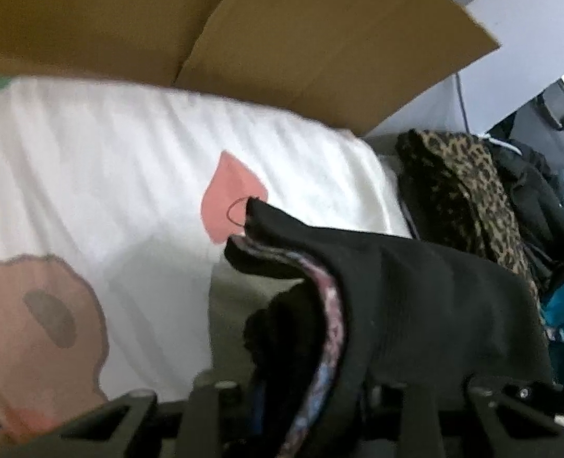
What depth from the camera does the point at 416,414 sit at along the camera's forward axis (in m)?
0.077

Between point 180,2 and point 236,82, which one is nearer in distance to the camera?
point 180,2

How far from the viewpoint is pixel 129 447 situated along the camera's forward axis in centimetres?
6.5

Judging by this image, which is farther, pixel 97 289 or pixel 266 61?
pixel 266 61

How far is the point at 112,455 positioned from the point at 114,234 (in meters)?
0.198

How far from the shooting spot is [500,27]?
303 mm

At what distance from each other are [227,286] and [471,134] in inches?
15.45

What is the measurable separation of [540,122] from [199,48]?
2.345ft

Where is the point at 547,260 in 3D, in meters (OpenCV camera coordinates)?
(0.435, 0.040, 0.526)

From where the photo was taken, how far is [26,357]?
168mm

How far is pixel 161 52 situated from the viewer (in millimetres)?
333

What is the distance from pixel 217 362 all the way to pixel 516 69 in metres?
0.411

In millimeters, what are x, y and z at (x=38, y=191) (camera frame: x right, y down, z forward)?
(-162, -30, 220)

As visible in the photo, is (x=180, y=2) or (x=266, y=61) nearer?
(x=180, y=2)

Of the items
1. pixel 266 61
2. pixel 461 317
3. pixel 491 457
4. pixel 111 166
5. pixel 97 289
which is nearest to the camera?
pixel 491 457

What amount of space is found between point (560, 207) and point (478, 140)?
27.8cm

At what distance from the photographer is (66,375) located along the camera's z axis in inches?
6.94

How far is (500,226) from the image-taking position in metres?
0.379

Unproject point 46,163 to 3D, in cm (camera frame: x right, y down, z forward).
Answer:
(-16.5, -5.0, 23.2)

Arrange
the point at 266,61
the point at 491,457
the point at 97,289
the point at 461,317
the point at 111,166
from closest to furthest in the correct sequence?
1. the point at 491,457
2. the point at 461,317
3. the point at 97,289
4. the point at 111,166
5. the point at 266,61

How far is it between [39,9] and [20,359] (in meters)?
0.297

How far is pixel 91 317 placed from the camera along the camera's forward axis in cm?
20.1

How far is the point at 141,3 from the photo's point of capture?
0.284 metres
